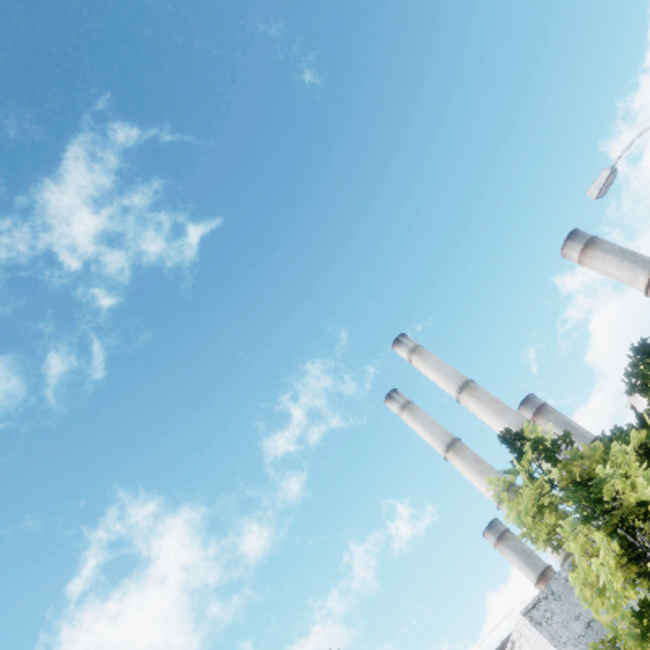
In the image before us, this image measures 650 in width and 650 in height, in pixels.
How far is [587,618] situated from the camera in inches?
729

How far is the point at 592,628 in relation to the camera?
18279 millimetres

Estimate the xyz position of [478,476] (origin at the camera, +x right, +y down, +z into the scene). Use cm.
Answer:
(1409, 1278, 4716)

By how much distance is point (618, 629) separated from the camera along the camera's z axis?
45.3ft

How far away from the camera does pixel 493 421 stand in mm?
43301

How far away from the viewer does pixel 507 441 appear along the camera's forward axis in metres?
15.9

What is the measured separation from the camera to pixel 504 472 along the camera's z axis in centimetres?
1552

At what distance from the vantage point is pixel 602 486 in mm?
13726

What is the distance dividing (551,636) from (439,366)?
3050cm

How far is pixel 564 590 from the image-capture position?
63.2 feet

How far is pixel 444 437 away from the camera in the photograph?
50.2m

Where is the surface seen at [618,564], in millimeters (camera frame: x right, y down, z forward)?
(7894, 6124, 14254)

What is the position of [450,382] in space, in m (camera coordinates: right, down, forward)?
(11.71, 4.62, 46.42)
